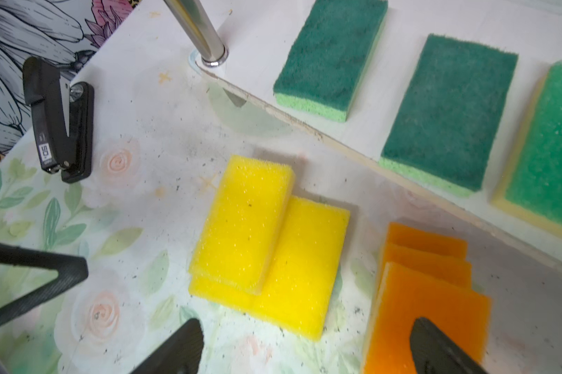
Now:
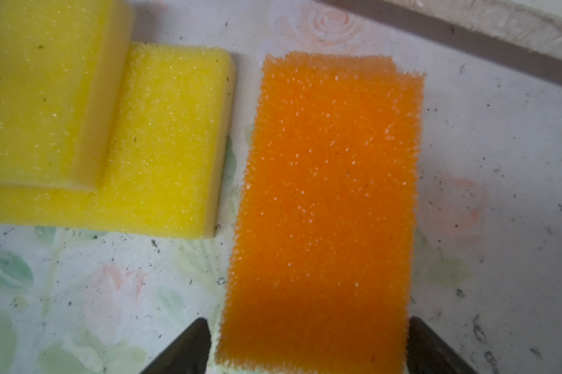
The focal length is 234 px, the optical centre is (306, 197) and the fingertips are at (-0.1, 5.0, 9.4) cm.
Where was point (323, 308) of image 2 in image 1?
out of view
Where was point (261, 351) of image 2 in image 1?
out of view
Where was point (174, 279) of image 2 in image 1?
[291, 358]
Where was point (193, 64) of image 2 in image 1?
[328, 218]
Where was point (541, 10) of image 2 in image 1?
out of view
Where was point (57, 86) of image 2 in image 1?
[257, 232]
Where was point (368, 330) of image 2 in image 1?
out of view
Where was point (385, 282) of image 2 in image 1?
out of view
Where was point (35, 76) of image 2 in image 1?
[246, 223]
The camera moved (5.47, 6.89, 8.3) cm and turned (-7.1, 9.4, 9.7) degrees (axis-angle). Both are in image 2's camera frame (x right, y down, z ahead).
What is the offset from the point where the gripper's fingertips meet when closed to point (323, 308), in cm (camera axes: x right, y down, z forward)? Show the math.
In image 1: out of view, so can't triangulate
Depth: about 8.3 cm
Right of the camera: about 0.6 cm
Down from the camera: about 3.7 cm
From the fingertips = (right, down, depth) - fingertips = (0.6, 3.7, 8.3) - (-0.1, 5.0, 9.4) = (0.7, -1.3, -1.1) cm
Between the fingers? maybe
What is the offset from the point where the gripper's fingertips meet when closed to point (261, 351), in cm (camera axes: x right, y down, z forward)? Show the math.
In image 1: out of view, so can't triangulate
Depth: about 8.3 cm
Right of the camera: about -1.6 cm
Down from the camera: about 5.1 cm
From the fingertips = (right, down, depth) - fingertips = (-1.6, 5.1, 8.3) - (-0.1, 5.0, 9.4) = (-1.5, 0.1, -1.1) cm
Between the fingers? yes
